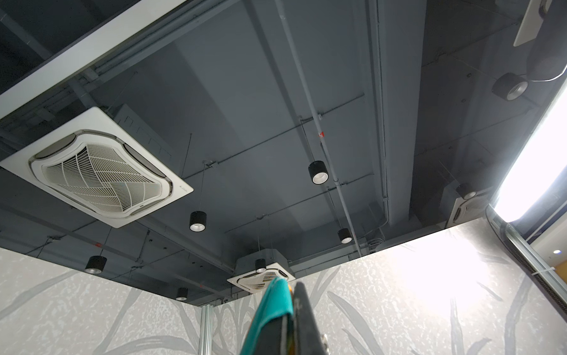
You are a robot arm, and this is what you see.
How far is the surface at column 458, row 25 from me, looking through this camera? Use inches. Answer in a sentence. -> Looking through the camera, the surface at column 458, row 25 is about 90.0 in away.
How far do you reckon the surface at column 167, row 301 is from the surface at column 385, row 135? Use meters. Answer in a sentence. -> The Euclidean distance from the surface at column 167, row 301 to the surface at column 385, row 135 measures 2.497 m.
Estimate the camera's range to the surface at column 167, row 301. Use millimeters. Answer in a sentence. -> From the viewpoint of this photo, the surface at column 167, row 301 is 704 mm away.
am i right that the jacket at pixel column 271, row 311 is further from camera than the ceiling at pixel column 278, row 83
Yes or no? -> No.
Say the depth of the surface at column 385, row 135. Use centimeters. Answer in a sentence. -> Relative to the camera, the surface at column 385, row 135 sits at a depth of 246.6 cm.
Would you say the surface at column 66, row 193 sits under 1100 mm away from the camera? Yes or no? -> No.
